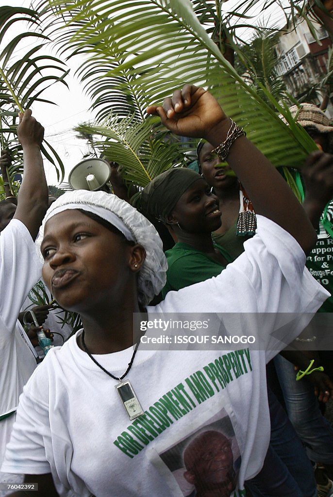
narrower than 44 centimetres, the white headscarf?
Yes
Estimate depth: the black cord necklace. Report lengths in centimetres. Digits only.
114.6
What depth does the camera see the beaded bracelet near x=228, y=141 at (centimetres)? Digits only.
116.4
